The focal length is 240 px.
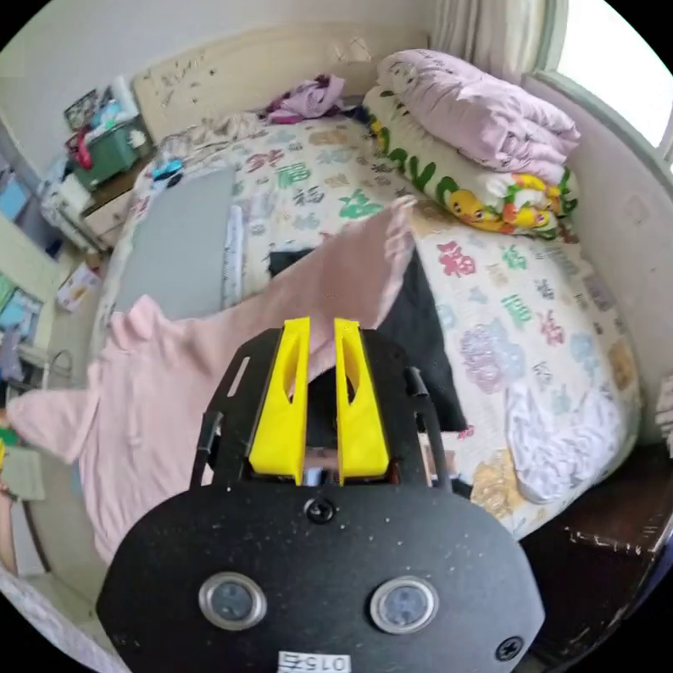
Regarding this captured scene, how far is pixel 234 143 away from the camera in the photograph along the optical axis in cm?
90.7

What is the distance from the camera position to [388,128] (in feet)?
2.486

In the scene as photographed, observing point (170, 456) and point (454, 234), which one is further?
point (454, 234)

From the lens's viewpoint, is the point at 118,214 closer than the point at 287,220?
No

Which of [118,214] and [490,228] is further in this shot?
[118,214]

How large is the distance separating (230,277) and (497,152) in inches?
31.31

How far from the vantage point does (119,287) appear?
1.986 feet

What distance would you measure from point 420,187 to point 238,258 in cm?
66.0

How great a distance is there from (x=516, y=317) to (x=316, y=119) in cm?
137.0

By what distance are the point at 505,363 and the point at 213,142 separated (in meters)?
1.522

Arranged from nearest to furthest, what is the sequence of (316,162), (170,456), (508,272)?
(170,456)
(508,272)
(316,162)

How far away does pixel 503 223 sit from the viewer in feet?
1.964

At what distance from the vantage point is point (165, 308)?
56.5cm

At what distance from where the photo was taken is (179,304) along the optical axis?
1.862 feet

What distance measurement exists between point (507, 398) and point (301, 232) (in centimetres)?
68.8

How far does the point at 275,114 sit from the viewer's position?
94.9 centimetres

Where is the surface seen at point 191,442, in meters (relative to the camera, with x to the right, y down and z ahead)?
(-0.314, 0.237, 0.435)

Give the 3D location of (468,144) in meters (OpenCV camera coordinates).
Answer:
(0.371, -0.512, 0.459)

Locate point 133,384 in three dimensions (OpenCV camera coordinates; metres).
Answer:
(-0.542, 0.137, 0.489)

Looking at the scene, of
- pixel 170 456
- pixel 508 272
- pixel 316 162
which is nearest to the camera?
pixel 170 456

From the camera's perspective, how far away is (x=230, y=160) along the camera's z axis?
838mm

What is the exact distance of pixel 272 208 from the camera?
0.693 m

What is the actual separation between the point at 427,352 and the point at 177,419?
54.5cm
